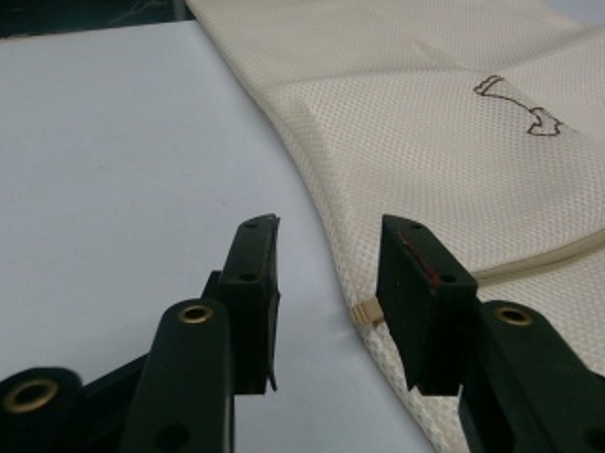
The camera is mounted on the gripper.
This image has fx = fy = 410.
1. I'm trying to figure out how much farther back the spot at x=424, y=151 is than the spot at x=252, y=382. Any idea? I need it in mm.
195 mm.
2. How far would I have to move to get from the zip at x=369, y=312 to the spot at x=426, y=204 in a straight line? I need it in mm.
82 mm.
3. distance camera the spot at x=225, y=312
I need it in mm.
70 mm.
4. Need the closer of the spot at x=564, y=187 and the zip at x=369, y=312 to the camera.
The zip at x=369, y=312.
5. What depth would a depth sensor at the camera report for the spot at x=426, y=204? I need it in mm.
244 mm.
6. Can you tell how far the spot at x=106, y=110 is from the camera? I need it in mm.
280 mm.
